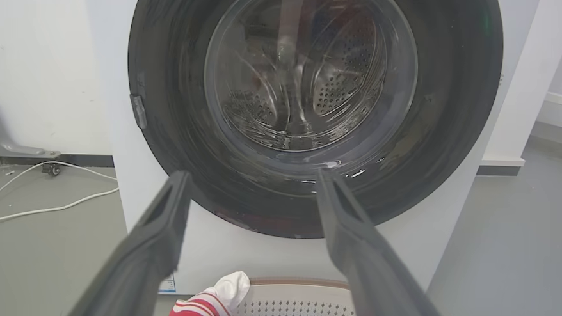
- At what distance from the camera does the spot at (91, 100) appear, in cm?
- In camera coordinates, the spot at (91, 100) has a depth of 102.1 cm.
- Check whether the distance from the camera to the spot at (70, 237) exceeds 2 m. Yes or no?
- no
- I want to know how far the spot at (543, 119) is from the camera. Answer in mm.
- The depth of the spot at (543, 119) is 1612 mm.
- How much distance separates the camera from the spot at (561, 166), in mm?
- From the lens, the spot at (561, 166) is about 1365 mm away.
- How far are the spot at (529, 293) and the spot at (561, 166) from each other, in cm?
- Taking depth into account, the spot at (529, 293) and the spot at (561, 166) are 91.8 cm apart.
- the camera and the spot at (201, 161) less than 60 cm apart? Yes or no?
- yes
